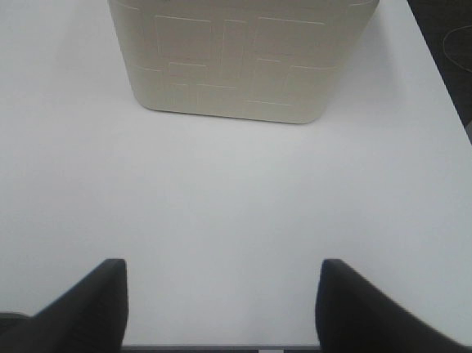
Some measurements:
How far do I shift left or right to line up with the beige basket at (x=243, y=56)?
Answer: Approximately 25 millimeters to the right.
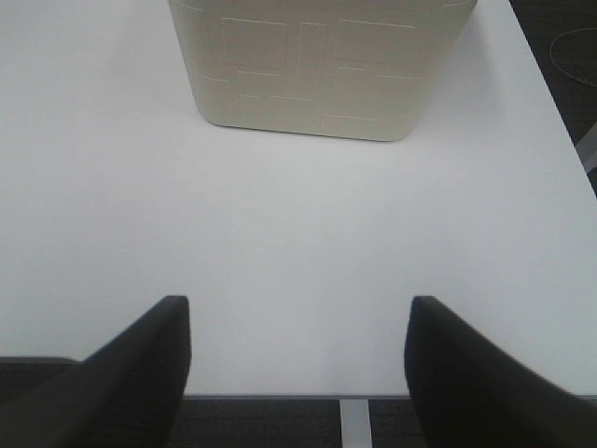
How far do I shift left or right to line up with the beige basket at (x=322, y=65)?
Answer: Approximately 25 millimeters to the right.
